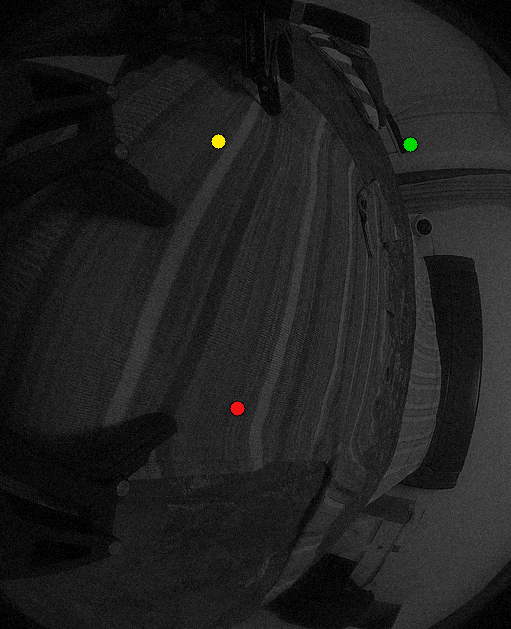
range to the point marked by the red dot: 12.7 centimeters.
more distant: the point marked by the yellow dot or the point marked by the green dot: The point marked by the green dot.
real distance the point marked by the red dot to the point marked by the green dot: 280.5 centimeters.
